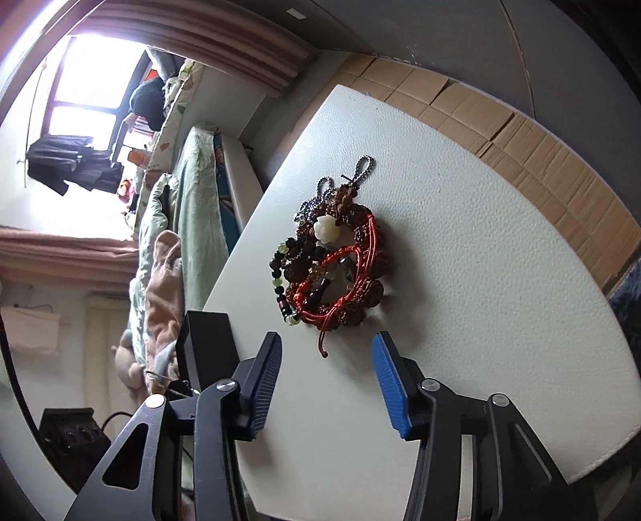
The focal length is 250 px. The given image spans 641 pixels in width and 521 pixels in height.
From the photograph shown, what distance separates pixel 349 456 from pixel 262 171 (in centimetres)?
140.0

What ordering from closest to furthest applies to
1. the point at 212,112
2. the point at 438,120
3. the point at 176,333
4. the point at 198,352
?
the point at 198,352 → the point at 176,333 → the point at 438,120 → the point at 212,112

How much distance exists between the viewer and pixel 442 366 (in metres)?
0.12

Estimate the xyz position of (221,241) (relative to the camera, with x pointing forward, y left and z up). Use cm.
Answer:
(62.6, 27.8, 9.5)

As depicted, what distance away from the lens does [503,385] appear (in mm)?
87

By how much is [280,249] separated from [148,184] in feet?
6.05

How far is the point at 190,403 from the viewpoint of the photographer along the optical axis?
0.07m

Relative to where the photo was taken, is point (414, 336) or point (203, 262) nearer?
point (414, 336)

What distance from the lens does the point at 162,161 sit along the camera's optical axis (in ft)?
4.28

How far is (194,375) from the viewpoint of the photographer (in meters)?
0.32

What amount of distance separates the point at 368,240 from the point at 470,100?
696 millimetres

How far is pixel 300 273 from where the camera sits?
180 mm

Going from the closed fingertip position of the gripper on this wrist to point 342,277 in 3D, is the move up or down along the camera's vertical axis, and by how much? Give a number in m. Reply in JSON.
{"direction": "up", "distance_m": 0.035}

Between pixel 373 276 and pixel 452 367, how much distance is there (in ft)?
0.22

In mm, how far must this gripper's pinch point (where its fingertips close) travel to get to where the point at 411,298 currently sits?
54

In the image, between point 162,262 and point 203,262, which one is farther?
point 162,262

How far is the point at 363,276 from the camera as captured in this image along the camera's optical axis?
13.5 centimetres

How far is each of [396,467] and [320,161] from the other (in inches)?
9.91

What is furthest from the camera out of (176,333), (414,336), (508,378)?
(176,333)

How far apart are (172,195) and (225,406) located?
1039 mm

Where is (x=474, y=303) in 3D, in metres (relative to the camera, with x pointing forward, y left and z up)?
(0.107, -0.075, -0.014)

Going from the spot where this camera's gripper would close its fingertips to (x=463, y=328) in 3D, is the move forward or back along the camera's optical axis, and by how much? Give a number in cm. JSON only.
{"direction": "back", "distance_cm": 2.0}

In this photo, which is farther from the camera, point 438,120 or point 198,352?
point 438,120

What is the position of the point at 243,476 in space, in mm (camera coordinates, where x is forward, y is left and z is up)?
(261, 120, -297)

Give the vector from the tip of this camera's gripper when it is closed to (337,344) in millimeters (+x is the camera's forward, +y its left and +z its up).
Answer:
(44, -9, -13)

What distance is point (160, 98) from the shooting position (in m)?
1.17

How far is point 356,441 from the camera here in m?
0.15
